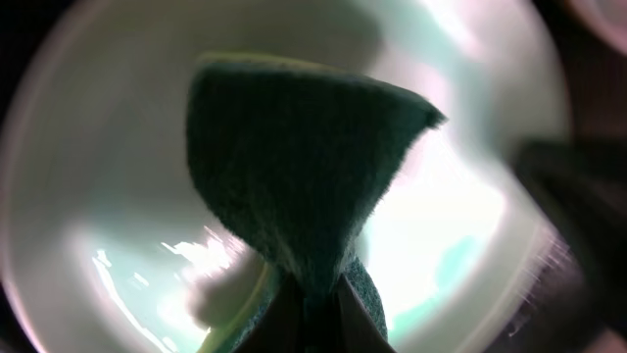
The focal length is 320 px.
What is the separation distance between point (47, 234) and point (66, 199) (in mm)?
13

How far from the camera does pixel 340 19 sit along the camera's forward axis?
3.98 inches

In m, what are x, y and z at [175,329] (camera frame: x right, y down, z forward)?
(-0.053, 0.057, 0.119)

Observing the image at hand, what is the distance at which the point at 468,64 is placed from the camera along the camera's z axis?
12.2 cm

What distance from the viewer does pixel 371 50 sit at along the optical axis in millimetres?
109

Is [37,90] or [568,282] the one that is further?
[568,282]

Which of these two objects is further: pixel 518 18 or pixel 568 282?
pixel 568 282

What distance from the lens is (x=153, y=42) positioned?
0.288 feet

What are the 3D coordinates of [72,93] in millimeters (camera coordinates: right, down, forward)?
(-68, -23, 89)

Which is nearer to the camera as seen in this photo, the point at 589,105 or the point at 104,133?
the point at 104,133

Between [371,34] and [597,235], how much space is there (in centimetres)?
10.0

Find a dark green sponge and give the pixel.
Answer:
(305, 168)

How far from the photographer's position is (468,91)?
126mm

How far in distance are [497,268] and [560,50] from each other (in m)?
0.106

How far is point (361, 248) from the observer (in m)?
0.137

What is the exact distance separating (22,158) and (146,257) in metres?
0.045

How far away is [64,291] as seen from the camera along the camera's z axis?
0.103 metres

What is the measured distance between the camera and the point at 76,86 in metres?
0.088
